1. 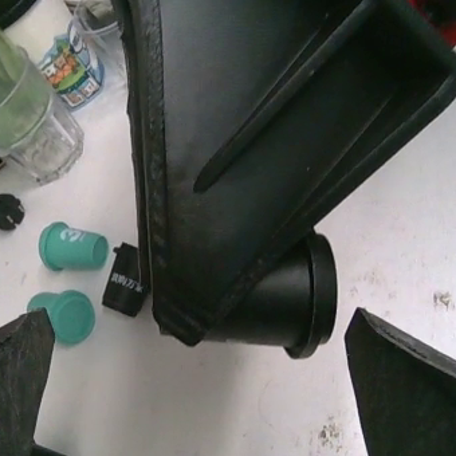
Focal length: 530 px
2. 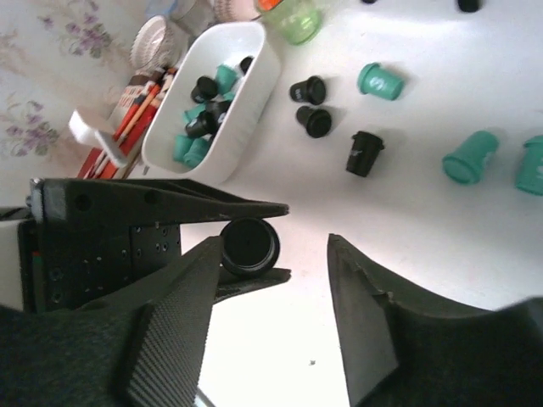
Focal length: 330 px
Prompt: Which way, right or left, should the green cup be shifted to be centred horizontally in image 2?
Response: Left.

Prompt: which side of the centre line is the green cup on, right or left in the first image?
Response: Left.

